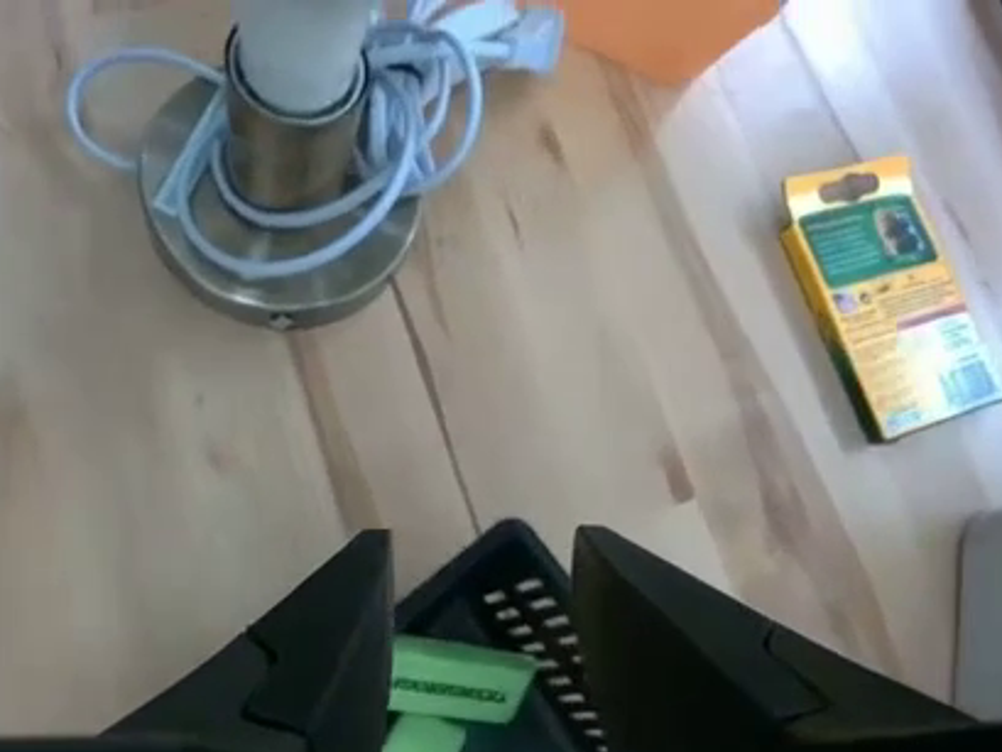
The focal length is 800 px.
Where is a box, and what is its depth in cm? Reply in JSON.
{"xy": [880, 285], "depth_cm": 33.4}
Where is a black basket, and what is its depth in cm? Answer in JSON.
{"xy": [493, 598], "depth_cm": 26.0}
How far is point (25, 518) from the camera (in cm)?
25.2
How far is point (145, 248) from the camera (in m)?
0.280
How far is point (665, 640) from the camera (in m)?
0.077
